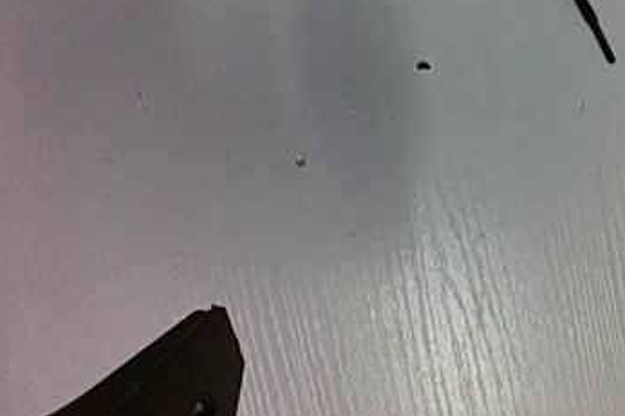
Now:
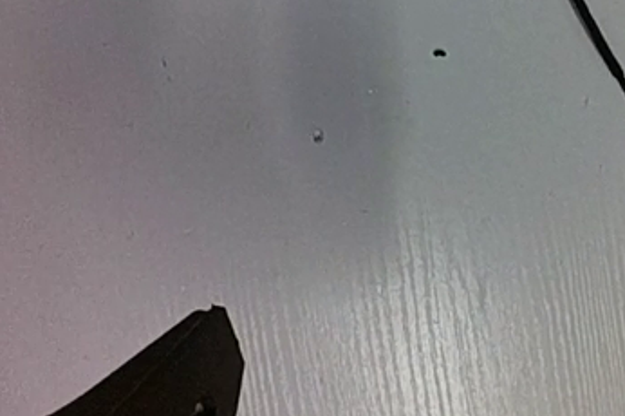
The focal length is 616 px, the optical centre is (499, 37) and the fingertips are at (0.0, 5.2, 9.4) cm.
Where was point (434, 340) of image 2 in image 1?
[432, 360]
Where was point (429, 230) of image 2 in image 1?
[420, 250]
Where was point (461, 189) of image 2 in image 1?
[454, 205]
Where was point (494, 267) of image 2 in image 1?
[491, 284]
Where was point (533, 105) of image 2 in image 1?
[528, 112]
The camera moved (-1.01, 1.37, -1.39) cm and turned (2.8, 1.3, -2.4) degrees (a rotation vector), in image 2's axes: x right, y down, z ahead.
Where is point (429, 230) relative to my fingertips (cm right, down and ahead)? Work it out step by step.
In image 1: (420, 250)
Lens distortion: small
Without the rotation = (420, 250) rotated by (-2.8, -1.3, 2.4) degrees = (394, 281)
Shift in y = 281 - 230 = 51 px
Pixels from centre = 281 - 37 = 244 px
Depth = (focal length * move down - pixels from centre * move ahead) / shift = (616 * 1.37 - 244 * (-1.39)) / 51 = (843.92 - (-339.16)) / 51 = 1183.08 / 51 = 23.2 cm
Right of the camera ≈ -2.8 cm
Down from the camera ≈ 7.5 cm
Offset = (right, down, depth) - fingertips = (-2.8, 7.5, 23.2) - (0.0, 5.2, 9.4) = (-2.8, 2.3, 13.8) cm
Would the fingertips close on that exact spot? no
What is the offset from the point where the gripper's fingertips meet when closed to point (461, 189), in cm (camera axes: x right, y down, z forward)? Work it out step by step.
In image 1: (454, 205)
Lens distortion: small
Without the rotation = (454, 205) rotated by (-2.8, -1.3, 2.4) degrees = (431, 236)
Shift in y = 236 - 189 = 47 px
Pixels from centre = 236 - 37 = 199 px
Depth = (focal length * move down - pixels from centre * move ahead) / shift = (616 * 1.37 - 199 * (-1.39)) / 47 = (843.92 - (-276.61)) / 47 = 1120.53 / 47 = 23.8 cm
Right of the camera = (x - centre x) * depth / focal length = (461 - 499) * 23.8 / 616 = -1.5 cm
Down from the camera = (y - centre y) * depth / focal length = (189 - 37) * 23.8 / 616 = 5.9 cm
Offset = (right, down, depth) - fingertips = (-1.5, 5.9, 23.8) - (0.0, 5.2, 9.4) = (-1.5, 0.7, 14.4) cm
Would the fingertips close on that exact spot? no
